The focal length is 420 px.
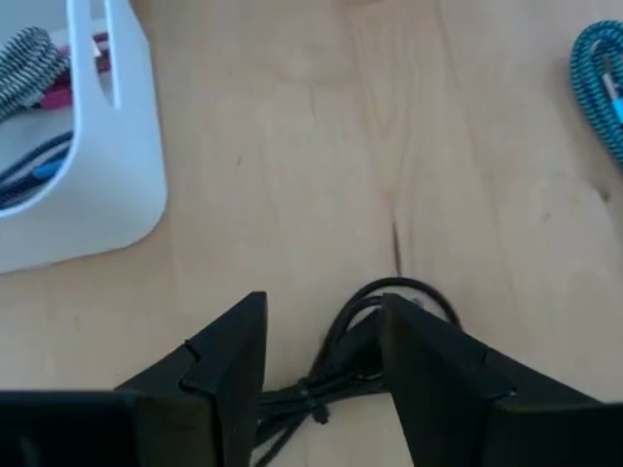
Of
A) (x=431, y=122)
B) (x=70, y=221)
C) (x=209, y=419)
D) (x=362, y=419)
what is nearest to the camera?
(x=209, y=419)

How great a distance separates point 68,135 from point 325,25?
0.130 metres

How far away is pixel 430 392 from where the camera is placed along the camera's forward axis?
0.253 feet

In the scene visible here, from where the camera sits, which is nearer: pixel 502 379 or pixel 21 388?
pixel 502 379

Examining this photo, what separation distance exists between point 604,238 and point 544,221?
23 millimetres

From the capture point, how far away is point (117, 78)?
0.482ft

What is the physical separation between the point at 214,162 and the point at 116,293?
7.5 cm

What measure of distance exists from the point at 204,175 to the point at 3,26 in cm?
13.0

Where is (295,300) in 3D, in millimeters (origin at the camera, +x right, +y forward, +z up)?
(-7, 179, -28)

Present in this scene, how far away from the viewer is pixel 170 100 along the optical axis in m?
0.203

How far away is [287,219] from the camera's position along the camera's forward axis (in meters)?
0.187

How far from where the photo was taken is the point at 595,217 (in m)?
0.180

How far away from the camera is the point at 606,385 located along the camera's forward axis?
166mm

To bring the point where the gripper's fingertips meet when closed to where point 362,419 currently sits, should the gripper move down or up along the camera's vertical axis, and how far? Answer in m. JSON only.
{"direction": "down", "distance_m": 0.054}

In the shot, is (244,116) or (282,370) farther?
(244,116)

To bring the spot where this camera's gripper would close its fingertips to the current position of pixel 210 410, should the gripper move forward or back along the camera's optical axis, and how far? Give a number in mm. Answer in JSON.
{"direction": "back", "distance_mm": 55}

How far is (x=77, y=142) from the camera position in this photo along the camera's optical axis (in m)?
0.109

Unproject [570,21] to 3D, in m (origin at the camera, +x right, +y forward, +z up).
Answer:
(0.117, 0.199, 0.097)

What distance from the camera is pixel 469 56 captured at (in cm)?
19.8

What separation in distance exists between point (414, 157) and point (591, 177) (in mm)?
73

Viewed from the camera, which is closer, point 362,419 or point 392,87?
point 362,419

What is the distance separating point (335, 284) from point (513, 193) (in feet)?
0.278

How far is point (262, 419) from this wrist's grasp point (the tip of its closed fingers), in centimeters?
7.9

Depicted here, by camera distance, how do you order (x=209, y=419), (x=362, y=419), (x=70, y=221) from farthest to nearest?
(x=362, y=419), (x=70, y=221), (x=209, y=419)

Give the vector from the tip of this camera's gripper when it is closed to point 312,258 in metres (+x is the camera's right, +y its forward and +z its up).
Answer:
(-0.003, 0.073, 0.009)

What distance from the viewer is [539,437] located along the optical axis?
0.050 meters

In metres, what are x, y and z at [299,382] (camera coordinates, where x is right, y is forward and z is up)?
(-0.005, 0.168, -0.060)
